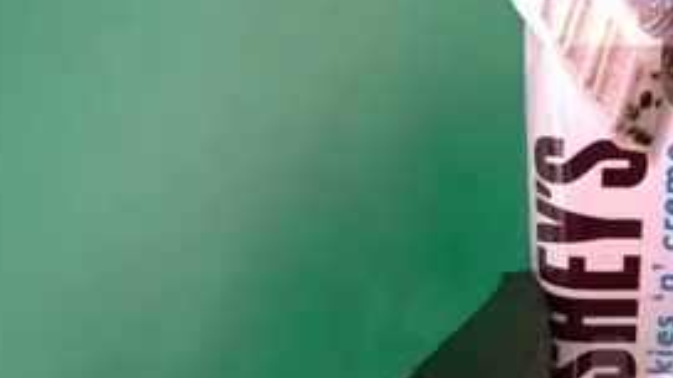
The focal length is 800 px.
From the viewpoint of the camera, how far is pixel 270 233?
0.146 m

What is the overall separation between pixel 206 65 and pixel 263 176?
0.070ft

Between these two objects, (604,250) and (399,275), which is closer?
(604,250)

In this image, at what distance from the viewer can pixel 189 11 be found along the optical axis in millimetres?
147

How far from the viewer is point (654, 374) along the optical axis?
9.4 cm

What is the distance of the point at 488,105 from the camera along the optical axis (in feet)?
0.485

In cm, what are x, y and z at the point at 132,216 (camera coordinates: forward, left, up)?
(14.5, 3.3, -0.4)

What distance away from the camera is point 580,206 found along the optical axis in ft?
0.300

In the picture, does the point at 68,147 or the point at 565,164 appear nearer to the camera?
the point at 565,164

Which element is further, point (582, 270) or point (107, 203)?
point (107, 203)

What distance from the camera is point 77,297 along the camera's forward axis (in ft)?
0.472

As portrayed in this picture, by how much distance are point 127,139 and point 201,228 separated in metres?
0.019

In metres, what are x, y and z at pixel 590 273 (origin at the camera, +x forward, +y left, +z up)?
(0.093, -0.030, -0.010)

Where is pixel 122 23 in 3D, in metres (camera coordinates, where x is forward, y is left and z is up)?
(0.146, 0.035, 0.028)

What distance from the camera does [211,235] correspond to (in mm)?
145

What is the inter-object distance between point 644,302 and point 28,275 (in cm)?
10.0

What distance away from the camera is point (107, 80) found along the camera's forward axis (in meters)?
0.146

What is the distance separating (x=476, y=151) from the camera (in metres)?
0.147

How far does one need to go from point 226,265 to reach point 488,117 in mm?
53

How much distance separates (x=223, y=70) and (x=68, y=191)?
3.2 cm

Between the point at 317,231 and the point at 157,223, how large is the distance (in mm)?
26
